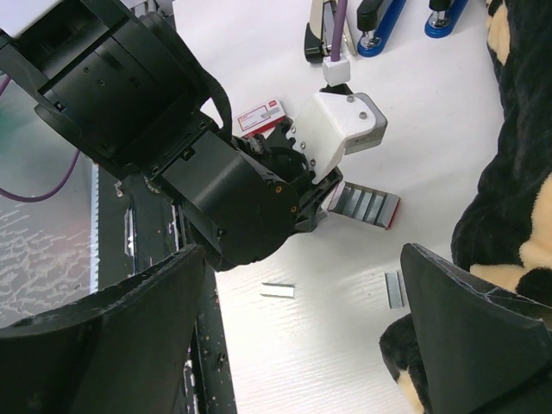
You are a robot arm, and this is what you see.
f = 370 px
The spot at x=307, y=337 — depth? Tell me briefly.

Around 0.375 m.

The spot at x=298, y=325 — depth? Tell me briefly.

Around 0.383 m.

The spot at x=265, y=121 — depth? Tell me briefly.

Around 0.503 m.

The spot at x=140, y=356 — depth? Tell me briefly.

Around 0.093 m.

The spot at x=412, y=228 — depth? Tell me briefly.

Around 0.385 m.

